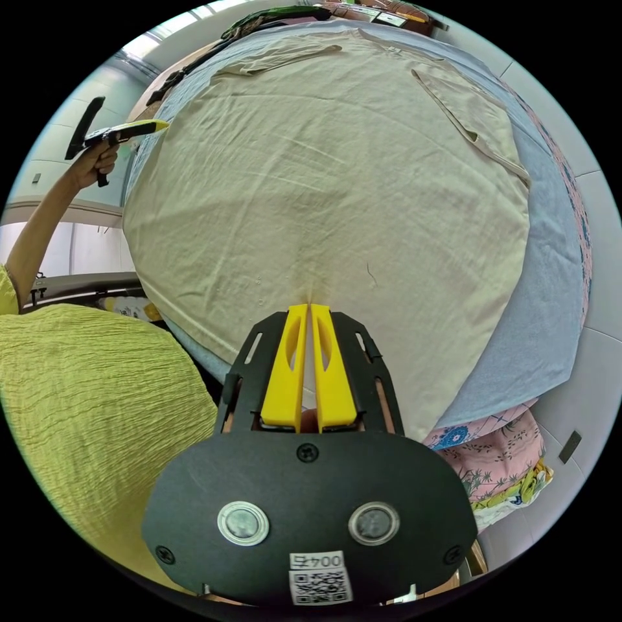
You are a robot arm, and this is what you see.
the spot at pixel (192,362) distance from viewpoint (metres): 0.261
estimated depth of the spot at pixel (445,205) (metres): 0.173
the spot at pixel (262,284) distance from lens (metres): 0.227
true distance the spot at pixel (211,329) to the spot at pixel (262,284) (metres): 0.110
